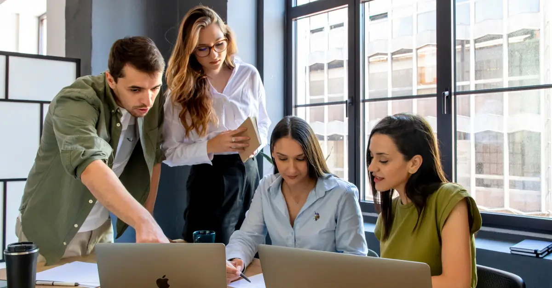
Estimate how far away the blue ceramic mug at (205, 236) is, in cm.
126.9
